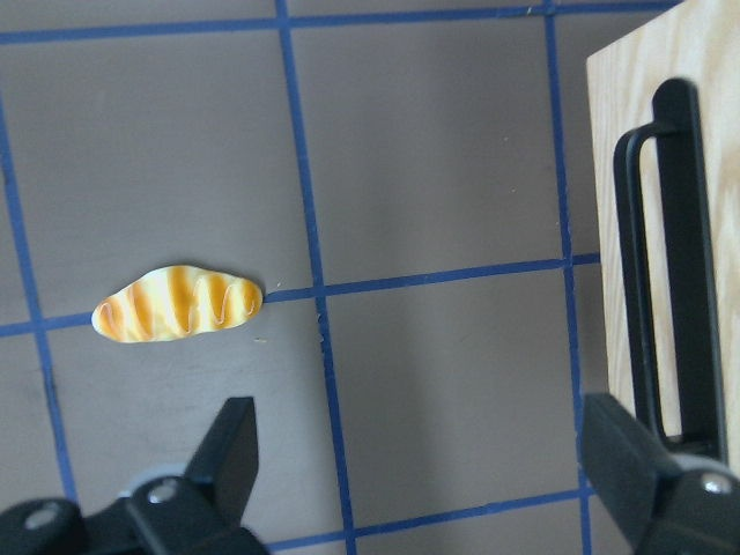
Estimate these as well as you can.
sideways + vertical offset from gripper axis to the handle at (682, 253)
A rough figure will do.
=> 16 centimeters to the right, 2 centimeters up
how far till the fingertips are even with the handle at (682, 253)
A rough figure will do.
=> 16 centimeters
